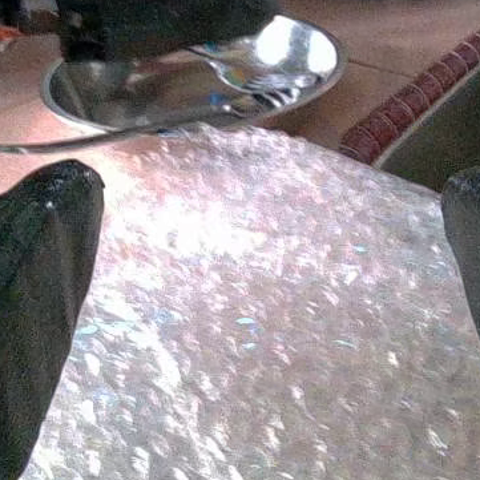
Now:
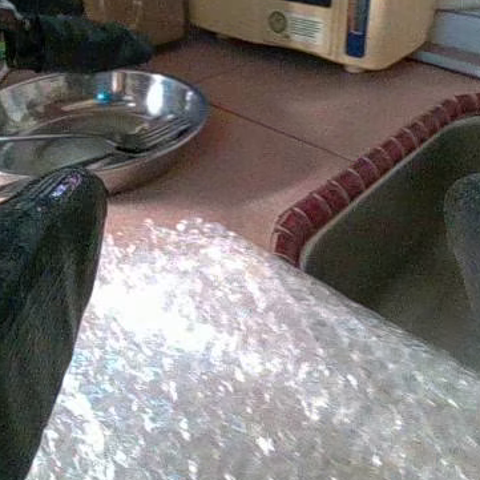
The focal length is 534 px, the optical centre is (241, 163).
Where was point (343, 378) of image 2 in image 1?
hidden
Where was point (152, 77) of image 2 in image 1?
hidden
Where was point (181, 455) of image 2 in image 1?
[282, 380]
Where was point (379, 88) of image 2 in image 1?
[428, 6]
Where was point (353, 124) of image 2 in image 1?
[406, 42]
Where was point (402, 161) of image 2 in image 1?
[465, 76]
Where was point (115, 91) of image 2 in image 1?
hidden
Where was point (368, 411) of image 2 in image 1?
out of view
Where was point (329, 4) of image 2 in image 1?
out of view
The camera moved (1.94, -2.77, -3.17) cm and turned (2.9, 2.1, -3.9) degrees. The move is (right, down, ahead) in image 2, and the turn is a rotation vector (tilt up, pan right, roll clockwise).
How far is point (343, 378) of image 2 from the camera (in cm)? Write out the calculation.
In image 1: hidden, so can't triangulate
Estimated depth ≈ 17.5 cm
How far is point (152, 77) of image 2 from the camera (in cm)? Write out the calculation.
In image 1: hidden, so can't triangulate
Estimated depth ≈ 40.1 cm
